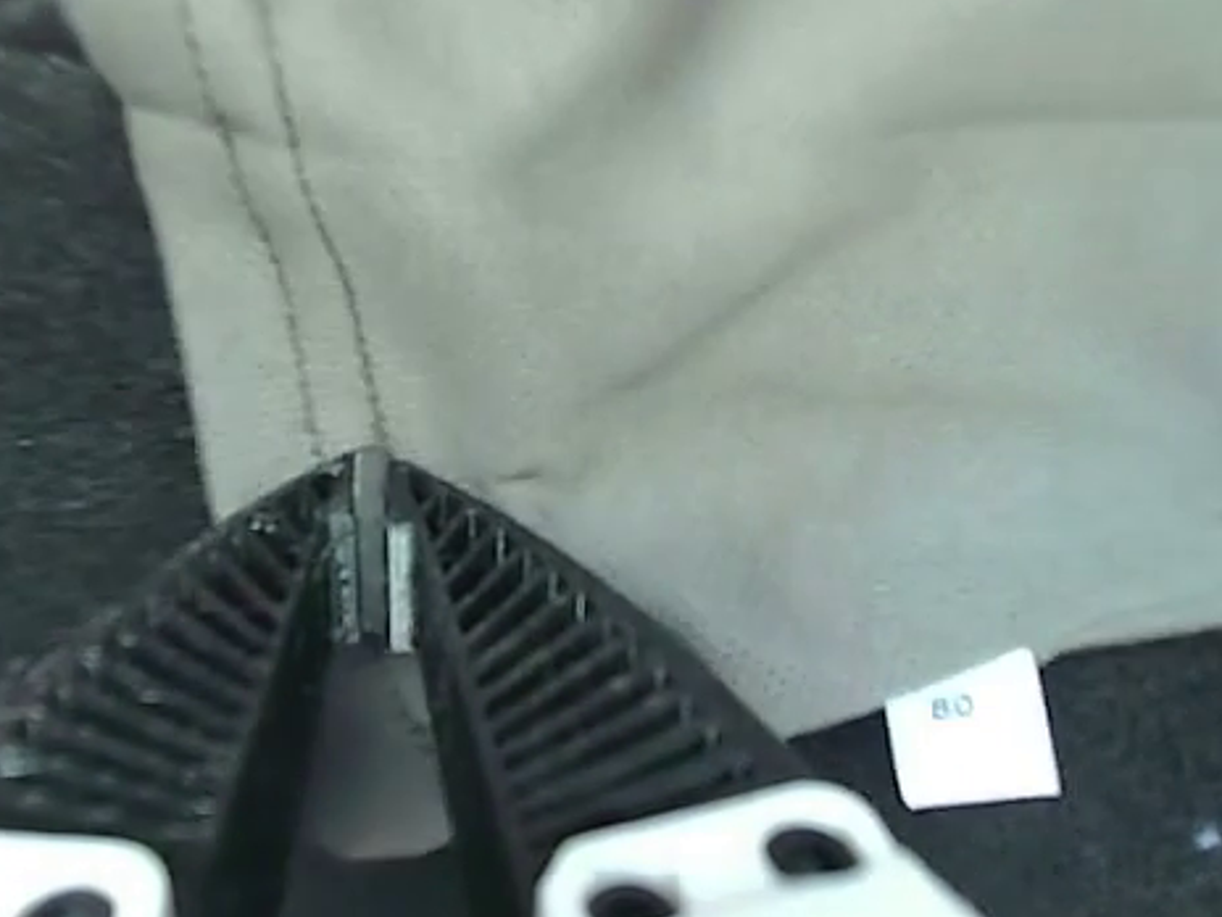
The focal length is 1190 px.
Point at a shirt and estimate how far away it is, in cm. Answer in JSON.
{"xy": [722, 222], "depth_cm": 14.2}
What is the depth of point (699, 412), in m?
0.147
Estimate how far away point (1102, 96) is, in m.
0.143
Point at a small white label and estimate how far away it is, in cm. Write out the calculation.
Position in the image: (959, 723)
Edges: (892, 750), (1050, 721)
Apparent size = sqrt((1050 - 892)**2 + (750 - 721)**2) = 161 px
Real size ~ 2.1 cm
Depth = focal length * real size / apparent size = 1190 * 2.1 / 161 = 15.5 cm
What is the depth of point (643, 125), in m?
0.140
